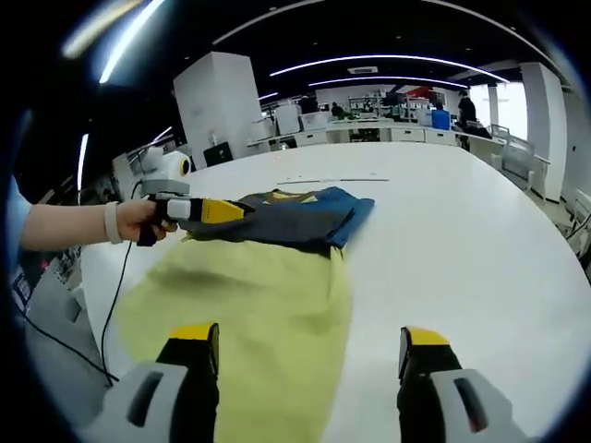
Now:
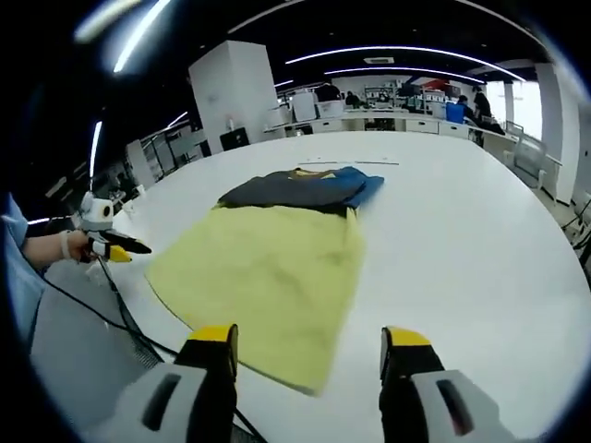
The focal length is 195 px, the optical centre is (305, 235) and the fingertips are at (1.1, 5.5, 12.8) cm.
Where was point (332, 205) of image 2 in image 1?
[314, 242]
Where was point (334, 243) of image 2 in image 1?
[317, 294]
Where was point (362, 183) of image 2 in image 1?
[350, 209]
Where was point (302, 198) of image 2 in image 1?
[277, 232]
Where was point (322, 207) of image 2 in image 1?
[301, 244]
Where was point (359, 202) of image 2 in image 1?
[347, 236]
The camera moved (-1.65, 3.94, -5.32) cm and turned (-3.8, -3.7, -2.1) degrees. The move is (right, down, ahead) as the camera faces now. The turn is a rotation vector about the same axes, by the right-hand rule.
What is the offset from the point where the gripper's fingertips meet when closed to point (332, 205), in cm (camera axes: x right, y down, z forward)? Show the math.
Same point in image 1: (314, 242)
Lens distortion: small
With the camera's turn undone = (314, 242) rotated by (3.8, 3.7, 2.1) degrees = (327, 230)
Disparity in y = 230 - 205 = 25 px
Pixels from centre = 230 - 235 = -5 px
Depth = (focal length * move down - pixels from centre * move ahead) / disparity = (195 * 3.94 - (-5) * (-5.32)) / 25 = (768.3 - 26.6) / 25 = 741.7 / 25 = 29.7 cm
Right of the camera ≈ 4.2 cm
Down from the camera ≈ -4.7 cm
Offset = (right, down, depth) - fingertips = (4.2, -4.7, 29.7) - (1.1, 5.5, 12.8) = (3.1, -10.2, 16.9) cm
Between the fingers? no
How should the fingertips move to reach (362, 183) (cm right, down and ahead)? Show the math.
Same point in image 1: (350, 209)
Lens distortion: too large to triangulate
Estimated depth ≈ 32.7 cm
Right of the camera ≈ 10.1 cm
Down from the camera ≈ -9.3 cm
Offset = (right, down, depth) - fingertips = (10.1, -9.3, 32.7) - (1.1, 5.5, 12.8) = (9.0, -14.8, 19.9) cm
Between the fingers? no
